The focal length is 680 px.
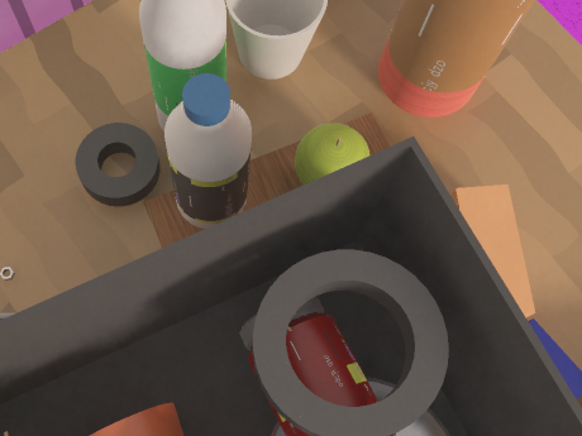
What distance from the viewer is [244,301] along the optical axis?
54.0 cm

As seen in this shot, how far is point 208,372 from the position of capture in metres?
0.517

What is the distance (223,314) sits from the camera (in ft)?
1.753

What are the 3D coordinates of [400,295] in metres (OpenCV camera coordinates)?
(0.065, 0.047, 0.414)

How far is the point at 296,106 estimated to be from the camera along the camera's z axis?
2.006 feet

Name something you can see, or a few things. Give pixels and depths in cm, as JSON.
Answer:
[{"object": "bottle", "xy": [209, 152], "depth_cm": 44.9}, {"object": "cup", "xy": [275, 9], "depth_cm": 62.1}]

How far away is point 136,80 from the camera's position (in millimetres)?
607

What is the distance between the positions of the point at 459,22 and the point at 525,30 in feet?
0.621

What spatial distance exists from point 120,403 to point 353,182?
9.74 inches

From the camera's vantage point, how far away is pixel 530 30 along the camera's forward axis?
2.169ft

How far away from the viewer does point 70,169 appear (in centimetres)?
57.0

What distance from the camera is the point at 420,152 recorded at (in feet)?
1.352

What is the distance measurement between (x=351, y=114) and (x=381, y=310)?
0.586ft

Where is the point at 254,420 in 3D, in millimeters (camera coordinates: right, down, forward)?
(-27, 155, 507)
